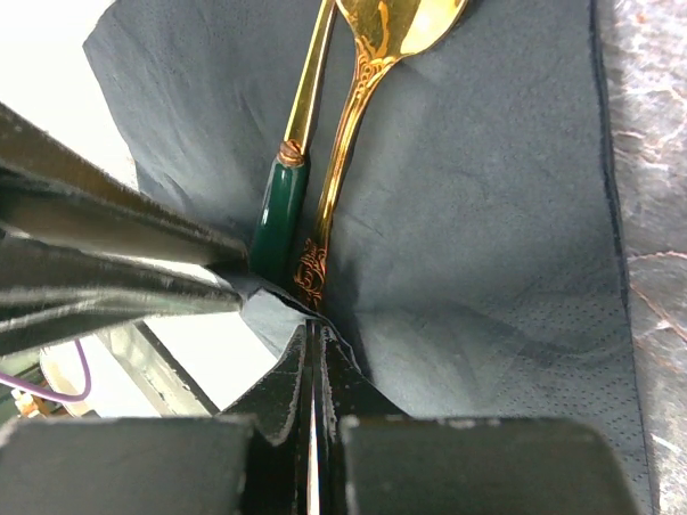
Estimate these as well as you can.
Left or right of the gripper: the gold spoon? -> For alignment with the gold spoon, the direction of travel is right.
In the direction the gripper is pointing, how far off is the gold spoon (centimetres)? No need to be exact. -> The gold spoon lies ahead of the gripper tips, along the gripper axis, by 2cm.
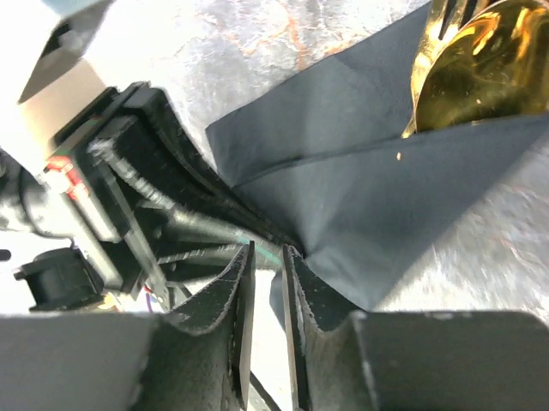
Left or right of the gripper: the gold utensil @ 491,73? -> For alignment with the gold utensil @ 491,73, the direction of travel is right.
